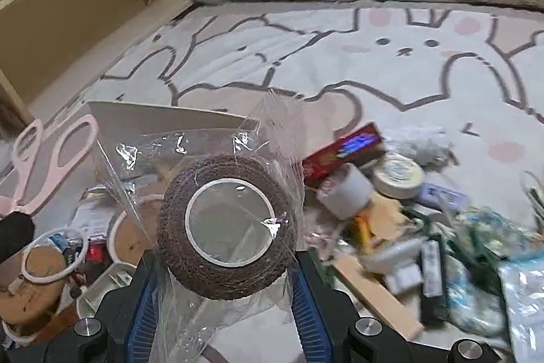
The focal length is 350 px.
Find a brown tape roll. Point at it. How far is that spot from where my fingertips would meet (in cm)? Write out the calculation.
Where the fingertips would meet: at (230, 267), depth ≈ 12.9 cm
Brown tape roll: at (206, 278), depth ≈ 10.3 cm
Ahead = object depth - fingertip depth = 10.3 - 12.9 = -2.6 cm
Right of the fingertips ≈ -0.7 cm
Down from the fingertips ≈ -0.4 cm
Total distance = sqrt(ahead^2 + right^2 + down^2) = sqrt((-2.6)^2 + (-0.7)^2 + (-0.4)^2) = 2.7 cm
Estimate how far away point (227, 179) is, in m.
0.112
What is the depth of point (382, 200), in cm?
30.3
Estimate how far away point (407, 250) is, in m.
0.241
